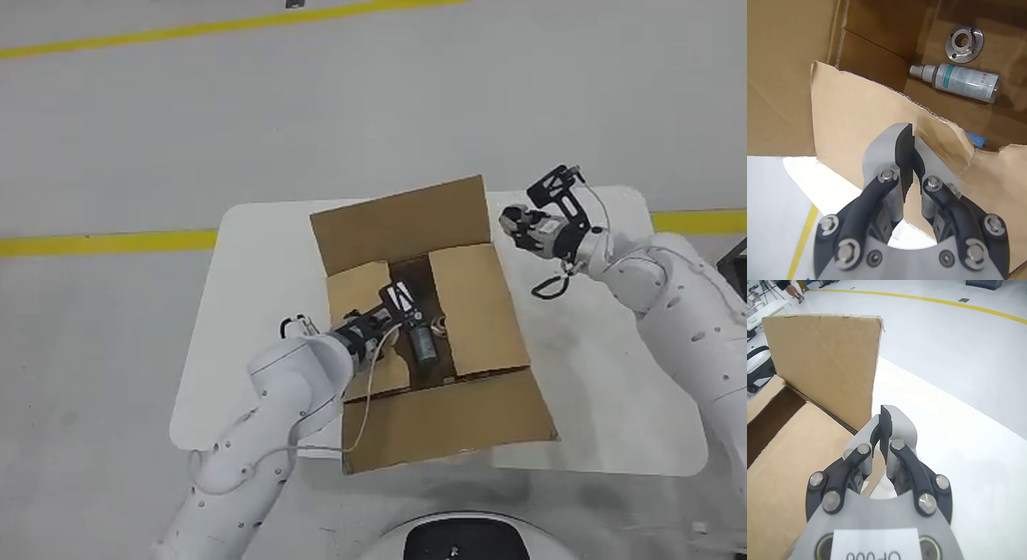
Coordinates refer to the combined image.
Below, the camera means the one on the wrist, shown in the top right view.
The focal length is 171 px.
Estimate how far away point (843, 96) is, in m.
0.164
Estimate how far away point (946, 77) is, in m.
0.247
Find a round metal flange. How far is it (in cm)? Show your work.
Location: (963, 44)
Endpoints: (945, 42), (982, 47)
Span in the image = sqrt((982 - 945)^2 + (47 - 42)^2) = 37 px
True span ≈ 5.5 cm
Depth = focal length * true span / span in the image = 171 * 5.5 / 37 = 25.4 cm
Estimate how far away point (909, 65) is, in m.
0.287
